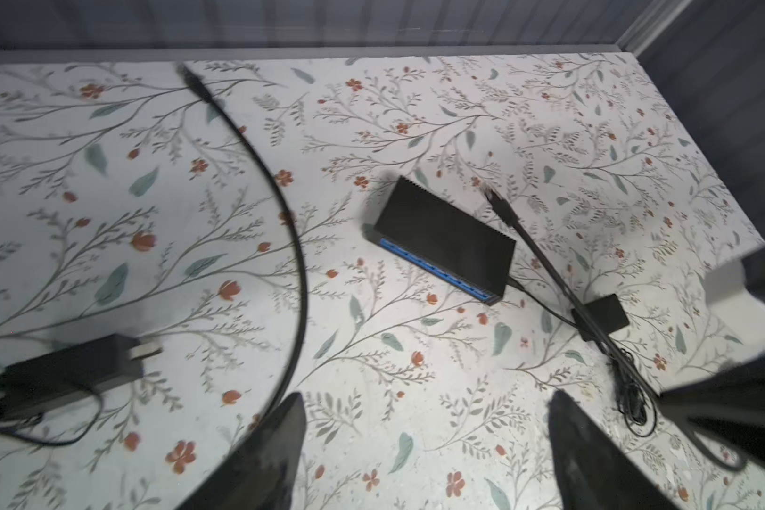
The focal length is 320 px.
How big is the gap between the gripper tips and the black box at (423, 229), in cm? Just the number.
21.9

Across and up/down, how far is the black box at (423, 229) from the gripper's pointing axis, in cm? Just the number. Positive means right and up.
[0.1, -5.1]

